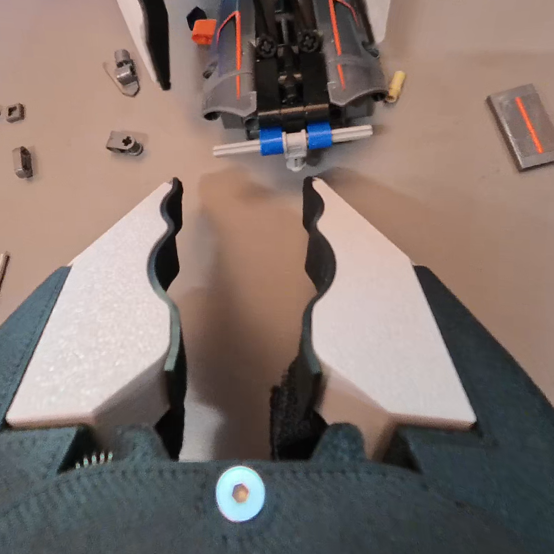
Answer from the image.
If I'm looking through this camera, how far away is the tan table seen at (533, 311) in meters?

0.145 m

Depth comparison between the spot at pixel (282, 504) and the light grey axle seen at (292, 145): which is farther?

the light grey axle seen at (292, 145)

Tell me the distance from the viewpoint to the spot at pixel (276, 147). Use meters.

0.132 m

If I drew a straight line from the dark grey Lego assembly seen at (286, 59) to the tan table seen at (533, 311), how long would it be in meters?

0.125 m

i need the depth for the dark grey Lego assembly seen at (286, 59)
Use meters.

0.138 m

